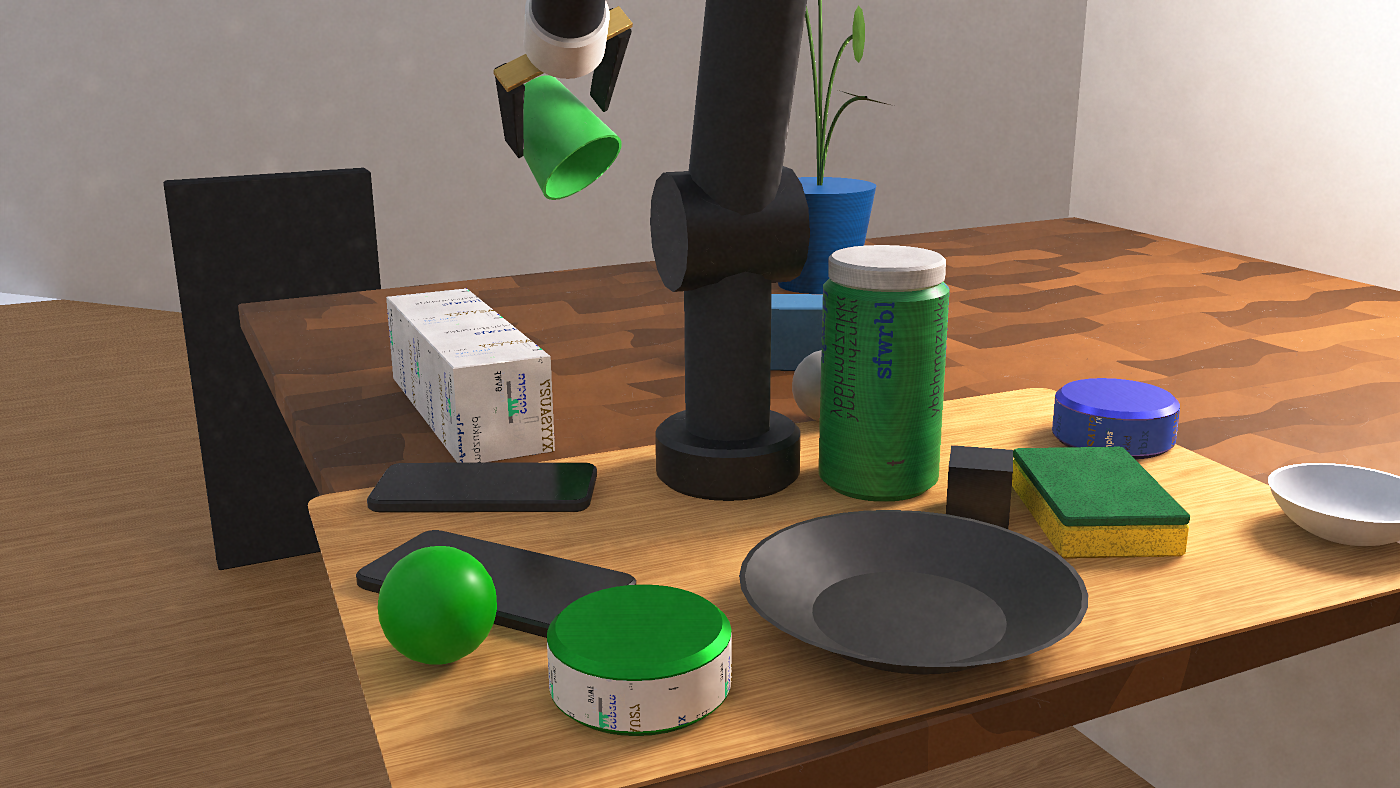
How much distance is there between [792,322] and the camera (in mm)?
1058

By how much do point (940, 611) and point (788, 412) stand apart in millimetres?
342

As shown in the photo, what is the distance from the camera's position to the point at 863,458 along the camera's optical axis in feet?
2.563

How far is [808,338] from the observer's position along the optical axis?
106.1cm

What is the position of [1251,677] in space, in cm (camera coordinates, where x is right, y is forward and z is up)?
(70.8, 159.5, -36.4)

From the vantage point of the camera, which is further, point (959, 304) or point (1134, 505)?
point (959, 304)

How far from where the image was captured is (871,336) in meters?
0.756

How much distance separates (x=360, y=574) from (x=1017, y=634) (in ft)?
1.150

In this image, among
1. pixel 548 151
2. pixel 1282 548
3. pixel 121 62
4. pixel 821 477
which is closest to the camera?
pixel 1282 548

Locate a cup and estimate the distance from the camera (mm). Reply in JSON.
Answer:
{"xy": [561, 136], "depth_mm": 1146}

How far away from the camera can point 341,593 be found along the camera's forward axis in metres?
0.678

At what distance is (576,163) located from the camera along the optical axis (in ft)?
4.025

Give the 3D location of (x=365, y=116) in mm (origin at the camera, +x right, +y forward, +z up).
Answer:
(-1057, 3927, 877)

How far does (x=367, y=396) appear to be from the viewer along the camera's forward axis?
1013mm

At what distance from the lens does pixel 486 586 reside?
596 millimetres

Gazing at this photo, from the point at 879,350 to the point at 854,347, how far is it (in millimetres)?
16

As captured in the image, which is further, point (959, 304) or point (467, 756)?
point (959, 304)

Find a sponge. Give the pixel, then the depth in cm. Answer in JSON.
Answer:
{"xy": [1099, 503], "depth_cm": 72.2}

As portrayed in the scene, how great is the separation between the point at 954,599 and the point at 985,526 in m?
0.059
